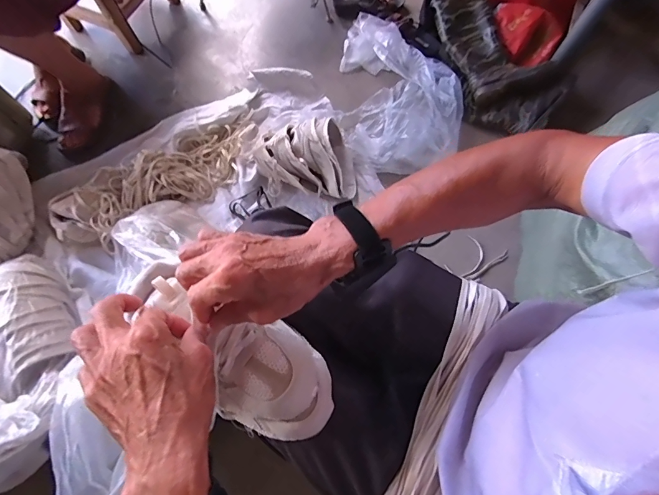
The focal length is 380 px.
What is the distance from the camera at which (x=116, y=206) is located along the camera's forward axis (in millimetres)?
960

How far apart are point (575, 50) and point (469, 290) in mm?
1011

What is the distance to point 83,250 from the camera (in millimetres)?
975

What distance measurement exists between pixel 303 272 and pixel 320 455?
20.8cm

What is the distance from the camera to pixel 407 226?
0.33 m

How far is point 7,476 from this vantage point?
0.73 metres

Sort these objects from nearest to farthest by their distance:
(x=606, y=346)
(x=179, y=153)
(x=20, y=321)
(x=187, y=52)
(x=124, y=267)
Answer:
(x=606, y=346), (x=20, y=321), (x=124, y=267), (x=179, y=153), (x=187, y=52)

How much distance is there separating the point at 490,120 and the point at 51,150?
50.48 inches

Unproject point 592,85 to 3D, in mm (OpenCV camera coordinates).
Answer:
(793, -487, 1141)

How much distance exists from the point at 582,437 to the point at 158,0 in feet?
5.51

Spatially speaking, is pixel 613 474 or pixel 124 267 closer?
pixel 613 474

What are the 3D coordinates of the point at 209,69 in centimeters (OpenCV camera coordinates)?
(-39.4, -58.4, 124.4)

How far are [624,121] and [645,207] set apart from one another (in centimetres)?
69.6

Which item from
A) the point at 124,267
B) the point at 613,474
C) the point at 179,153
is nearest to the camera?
the point at 613,474

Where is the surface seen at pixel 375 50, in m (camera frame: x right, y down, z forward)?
(0.138, -0.591, 1.139)

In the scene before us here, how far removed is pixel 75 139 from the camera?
3.559 ft

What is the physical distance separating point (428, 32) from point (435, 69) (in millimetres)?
173

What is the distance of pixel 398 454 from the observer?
0.40m

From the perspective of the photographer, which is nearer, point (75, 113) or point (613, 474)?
point (613, 474)

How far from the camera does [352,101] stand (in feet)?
4.05

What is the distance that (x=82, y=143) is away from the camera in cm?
109.1

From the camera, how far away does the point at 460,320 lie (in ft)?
1.42

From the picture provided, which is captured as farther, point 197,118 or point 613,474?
point 197,118
